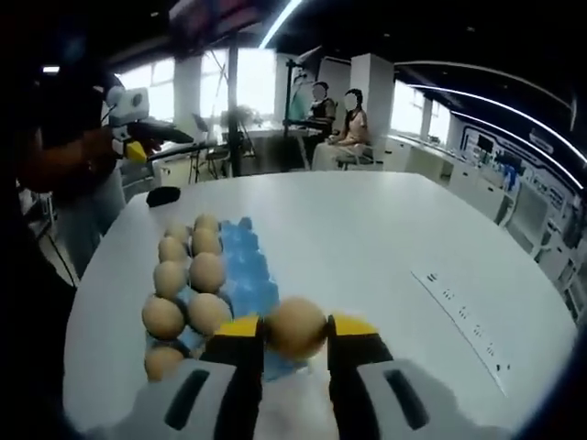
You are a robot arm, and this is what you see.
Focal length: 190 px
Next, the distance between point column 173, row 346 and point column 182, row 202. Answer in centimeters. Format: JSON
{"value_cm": 38.3}
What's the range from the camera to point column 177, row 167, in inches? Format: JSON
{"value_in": 124.4}
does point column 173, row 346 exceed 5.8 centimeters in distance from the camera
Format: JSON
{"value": true}
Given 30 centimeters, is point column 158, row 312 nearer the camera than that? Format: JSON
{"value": true}
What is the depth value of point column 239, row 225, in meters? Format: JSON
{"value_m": 0.303}
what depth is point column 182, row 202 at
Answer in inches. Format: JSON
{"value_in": 16.3}
